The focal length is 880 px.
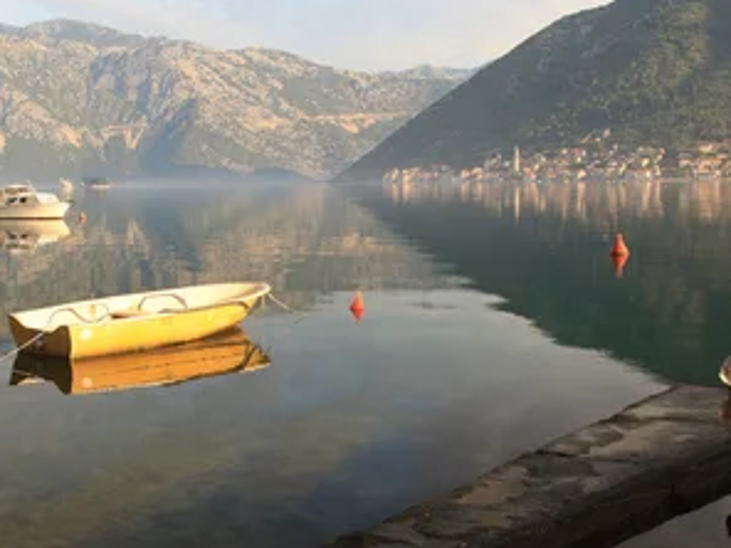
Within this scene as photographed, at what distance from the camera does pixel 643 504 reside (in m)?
16.9

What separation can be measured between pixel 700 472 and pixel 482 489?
4662 millimetres

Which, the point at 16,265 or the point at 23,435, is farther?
the point at 16,265

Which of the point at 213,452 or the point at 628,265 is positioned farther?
the point at 628,265

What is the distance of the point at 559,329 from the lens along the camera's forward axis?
3811 centimetres

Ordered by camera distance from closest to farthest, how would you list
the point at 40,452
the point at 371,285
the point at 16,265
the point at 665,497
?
the point at 665,497, the point at 40,452, the point at 371,285, the point at 16,265

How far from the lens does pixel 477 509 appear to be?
51.5ft

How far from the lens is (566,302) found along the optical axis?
45873 millimetres

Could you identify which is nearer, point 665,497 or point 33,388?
point 665,497

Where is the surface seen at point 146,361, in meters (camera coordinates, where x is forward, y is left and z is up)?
(31.22, 7.91, -3.17)

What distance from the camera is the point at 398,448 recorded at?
21.6m

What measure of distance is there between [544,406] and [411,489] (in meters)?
8.27

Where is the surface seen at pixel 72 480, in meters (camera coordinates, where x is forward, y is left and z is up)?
(18.87, 6.42, -4.53)

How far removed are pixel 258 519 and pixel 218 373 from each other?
534 inches

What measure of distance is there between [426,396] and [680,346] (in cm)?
1232

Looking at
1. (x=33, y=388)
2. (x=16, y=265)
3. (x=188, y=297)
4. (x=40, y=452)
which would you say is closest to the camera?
(x=40, y=452)

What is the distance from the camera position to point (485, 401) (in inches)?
1034

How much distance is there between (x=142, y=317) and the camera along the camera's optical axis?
31.4 meters

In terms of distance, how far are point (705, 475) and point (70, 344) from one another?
67.2 feet

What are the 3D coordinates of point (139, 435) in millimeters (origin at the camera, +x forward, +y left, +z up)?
(22351, 5846, -4178)

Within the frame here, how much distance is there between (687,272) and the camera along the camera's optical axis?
57207mm

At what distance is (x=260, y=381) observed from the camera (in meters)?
28.9

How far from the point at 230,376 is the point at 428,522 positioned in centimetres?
1554
